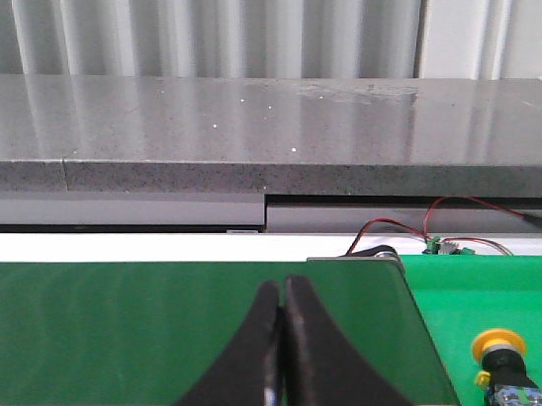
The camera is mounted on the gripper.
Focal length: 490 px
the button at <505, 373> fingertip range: 0.289 m
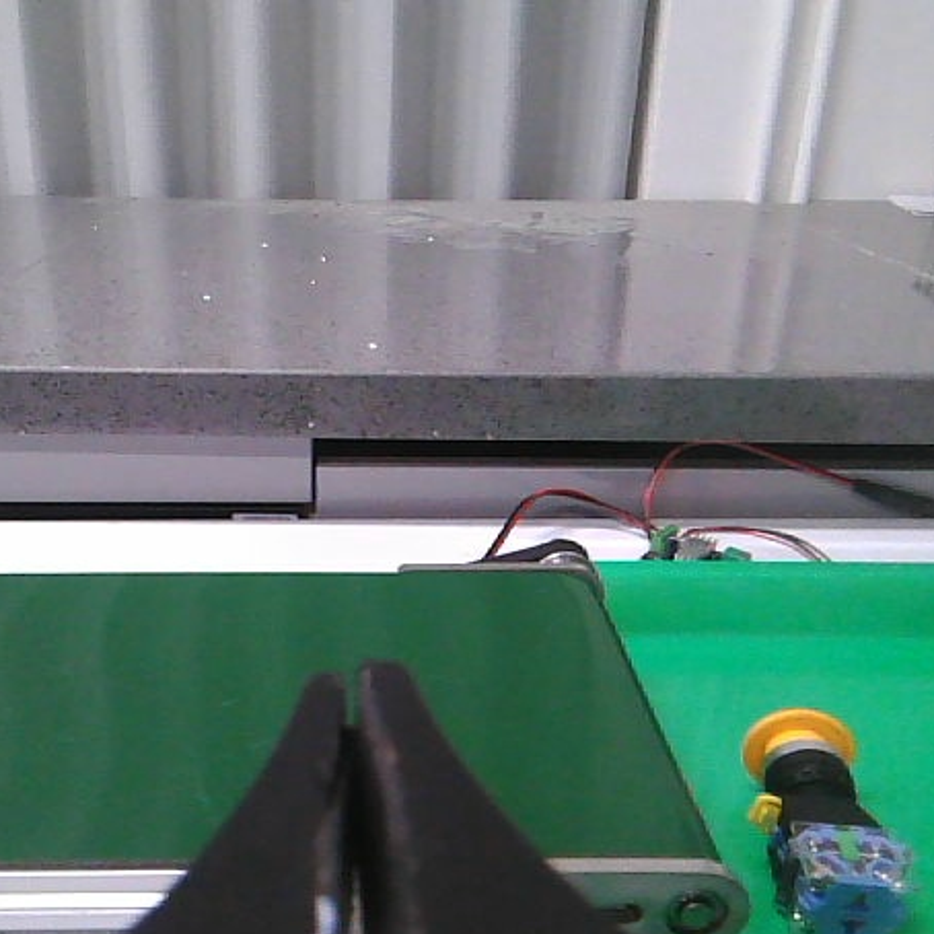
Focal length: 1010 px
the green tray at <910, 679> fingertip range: 0.412 m
